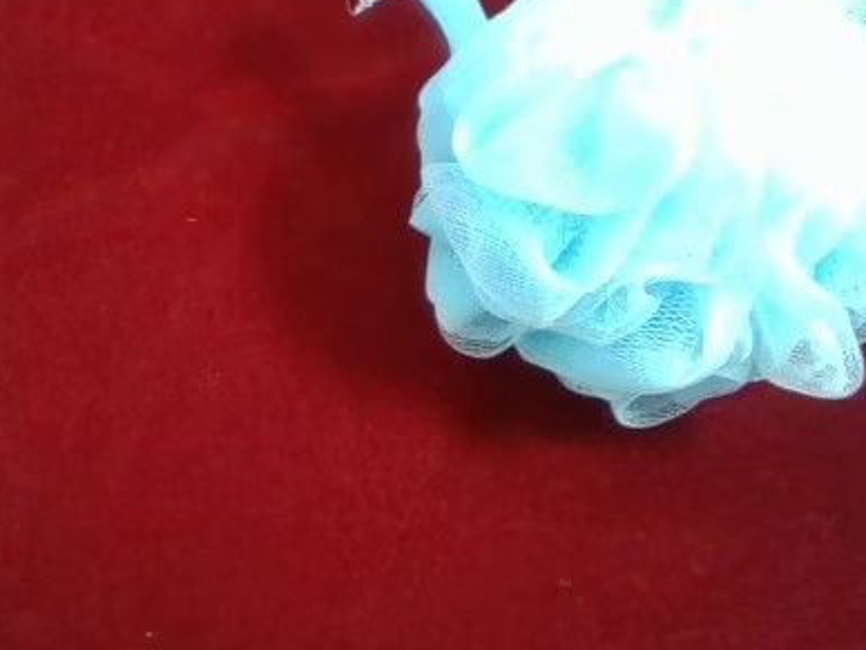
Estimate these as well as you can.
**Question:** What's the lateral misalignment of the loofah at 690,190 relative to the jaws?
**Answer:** right by 8.9 centimetres

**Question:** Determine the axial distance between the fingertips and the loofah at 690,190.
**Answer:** about 20.5 centimetres

